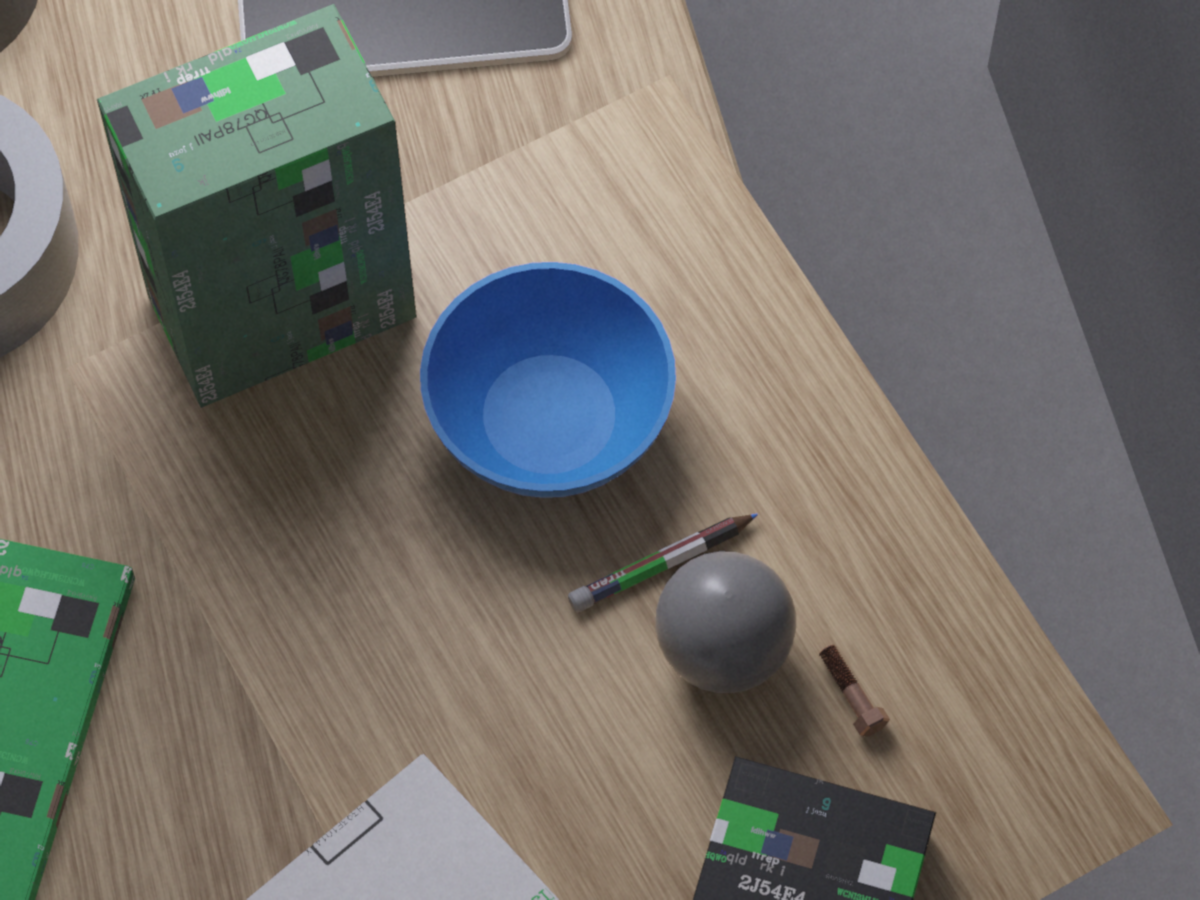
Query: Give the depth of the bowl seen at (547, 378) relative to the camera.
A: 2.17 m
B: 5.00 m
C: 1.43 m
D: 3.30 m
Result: C: 1.43 m
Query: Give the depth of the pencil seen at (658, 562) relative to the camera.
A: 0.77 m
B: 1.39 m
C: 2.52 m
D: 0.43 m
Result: B: 1.39 m
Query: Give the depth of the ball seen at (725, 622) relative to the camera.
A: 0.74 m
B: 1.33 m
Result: B: 1.33 m
